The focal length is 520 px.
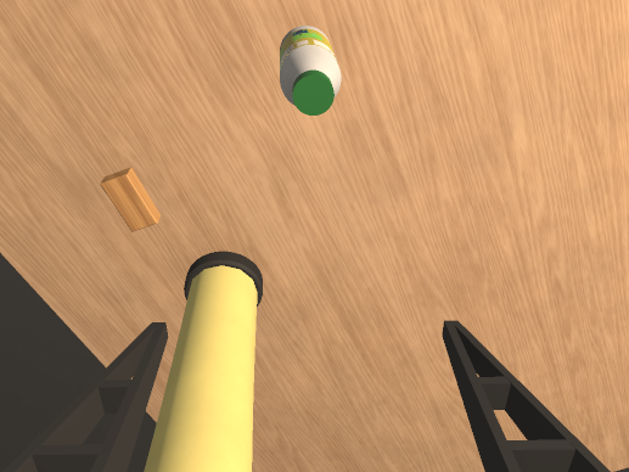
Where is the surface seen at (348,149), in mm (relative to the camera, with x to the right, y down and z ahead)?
(35, -90, 533)

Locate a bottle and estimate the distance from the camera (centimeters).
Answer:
[308, 69], 37.6 centimeters

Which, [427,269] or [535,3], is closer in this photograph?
[535,3]

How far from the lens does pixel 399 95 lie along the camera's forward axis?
0.51m

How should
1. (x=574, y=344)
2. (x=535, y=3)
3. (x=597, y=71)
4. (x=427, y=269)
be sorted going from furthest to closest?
(x=574, y=344) > (x=427, y=269) > (x=597, y=71) > (x=535, y=3)

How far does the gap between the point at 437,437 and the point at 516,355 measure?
7.40 inches

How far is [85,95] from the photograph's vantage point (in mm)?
487

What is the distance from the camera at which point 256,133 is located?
51.7 centimetres

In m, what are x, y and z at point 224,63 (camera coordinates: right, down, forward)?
(-0.084, -0.161, 0.478)

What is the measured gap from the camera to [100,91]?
486 millimetres

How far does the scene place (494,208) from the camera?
0.58 meters

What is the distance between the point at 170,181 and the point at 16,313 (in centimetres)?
140.6

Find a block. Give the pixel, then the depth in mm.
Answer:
(130,200), 529 mm

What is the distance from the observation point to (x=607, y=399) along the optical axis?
77.5 cm

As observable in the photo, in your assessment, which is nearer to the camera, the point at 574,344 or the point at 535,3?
the point at 535,3

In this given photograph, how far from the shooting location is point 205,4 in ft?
1.47

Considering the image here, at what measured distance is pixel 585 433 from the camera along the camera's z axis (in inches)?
32.15

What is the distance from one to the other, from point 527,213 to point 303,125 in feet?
0.91

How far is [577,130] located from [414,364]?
0.36 m
